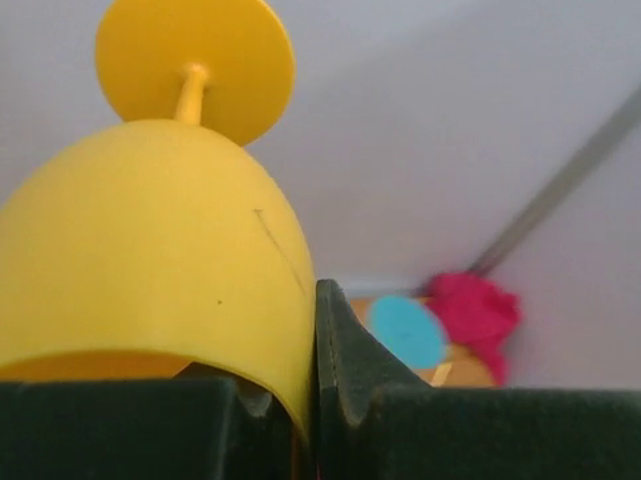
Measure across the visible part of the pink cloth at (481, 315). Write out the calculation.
Physical size ≈ 13.1 cm
Edge pixels: (456, 343), (504, 292)
Size in pixels = √((504 - 456)² + (343 - 292)²) = 70 px
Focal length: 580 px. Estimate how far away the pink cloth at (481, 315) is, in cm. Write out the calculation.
Depth = focal length × physical size / size in pixels = 580 × 13.1 / 70 = 108.5 cm
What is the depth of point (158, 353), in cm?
7.8
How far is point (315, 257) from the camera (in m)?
0.931
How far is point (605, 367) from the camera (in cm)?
91.2
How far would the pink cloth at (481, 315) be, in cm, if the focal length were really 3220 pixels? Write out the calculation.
Depth = focal length × physical size / size in pixels = 3220 × 13.1 / 70 = 602.6 cm
